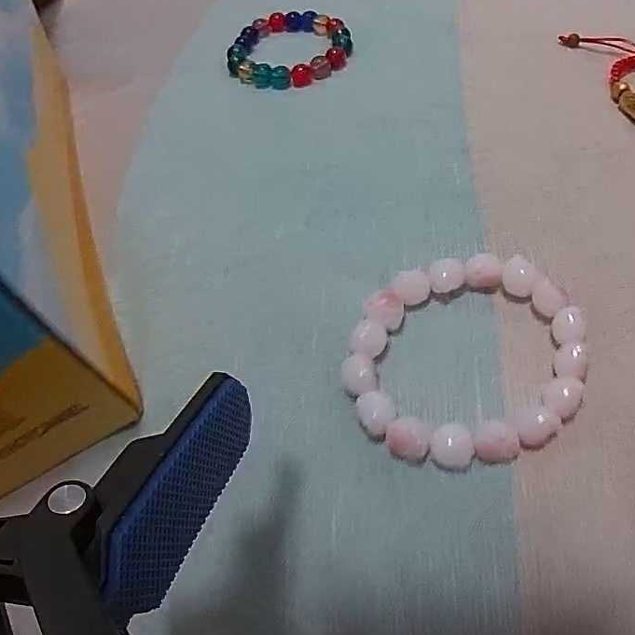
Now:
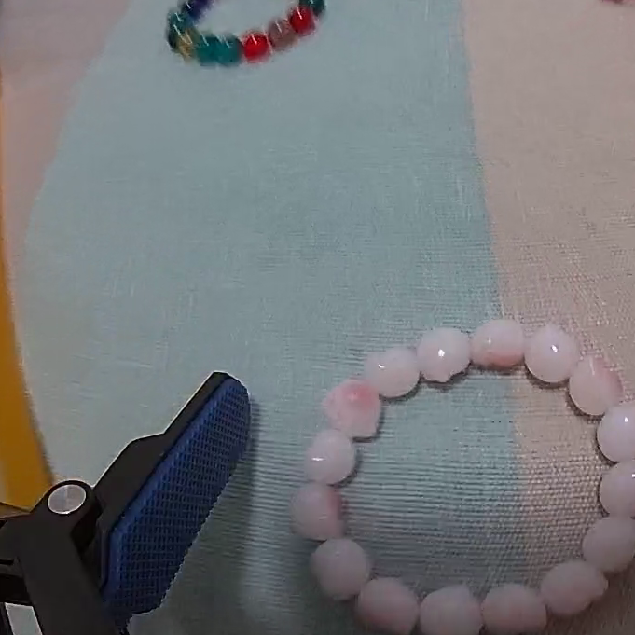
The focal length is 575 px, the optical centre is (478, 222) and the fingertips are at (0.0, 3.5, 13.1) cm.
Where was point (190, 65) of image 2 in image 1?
[249, 87]
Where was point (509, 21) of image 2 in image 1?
[493, 61]
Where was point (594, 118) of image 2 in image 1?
[552, 128]
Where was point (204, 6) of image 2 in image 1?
[255, 43]
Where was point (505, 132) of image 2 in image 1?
[489, 136]
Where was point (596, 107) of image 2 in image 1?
[554, 120]
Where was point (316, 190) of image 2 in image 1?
[354, 175]
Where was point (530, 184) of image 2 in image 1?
[505, 169]
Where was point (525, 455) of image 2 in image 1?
[502, 342]
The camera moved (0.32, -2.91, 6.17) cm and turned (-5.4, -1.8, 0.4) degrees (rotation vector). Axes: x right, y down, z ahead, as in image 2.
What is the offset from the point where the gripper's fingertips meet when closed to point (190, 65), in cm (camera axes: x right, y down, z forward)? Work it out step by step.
Same point in image 1: (249, 87)
Lens distortion: too large to triangulate
Estimated depth ≈ 18.3 cm
Right of the camera ≈ -10.4 cm
Down from the camera ≈ -5.7 cm
Offset = (right, down, depth) − fingertips = (-10.4, -5.7, 18.3) − (0.0, 3.5, 13.1) = (-10.4, -9.2, 5.2) cm
Between the fingers? no
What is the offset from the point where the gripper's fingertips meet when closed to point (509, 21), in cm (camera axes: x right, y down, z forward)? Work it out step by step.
Same point in image 1: (493, 61)
Lens distortion: too large to triangulate
Estimated depth ≈ 18.5 cm
Right of the camera ≈ 1.0 cm
Down from the camera ≈ -6.8 cm
Offset = (right, down, depth) − fingertips = (1.0, -6.8, 18.5) − (0.0, 3.5, 13.1) = (1.0, -10.3, 5.4) cm
Between the fingers? no
